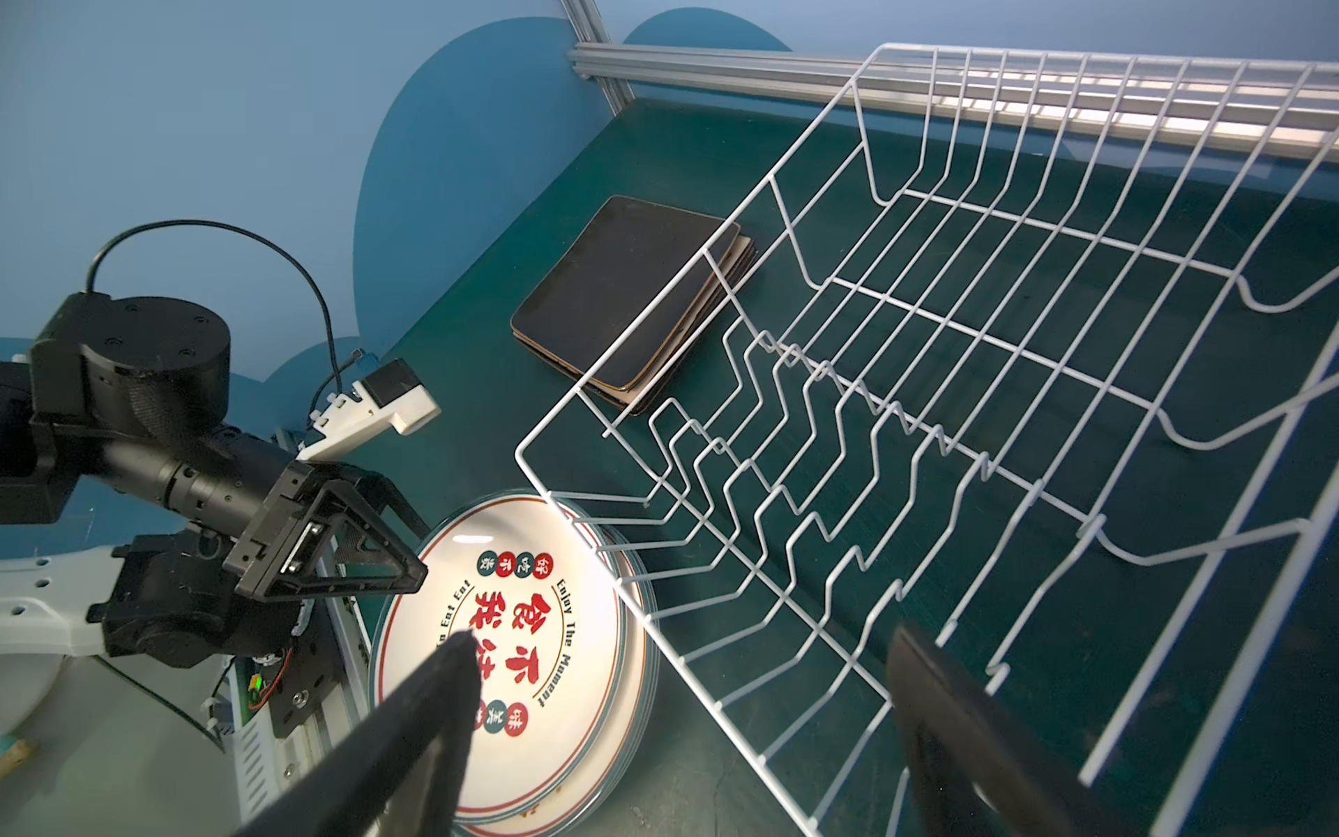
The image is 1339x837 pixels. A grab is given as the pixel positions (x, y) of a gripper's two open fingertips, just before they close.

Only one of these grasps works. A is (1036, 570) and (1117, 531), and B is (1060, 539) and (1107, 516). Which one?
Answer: A

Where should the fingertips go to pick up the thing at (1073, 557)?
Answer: [[1038, 534], [1100, 568]]

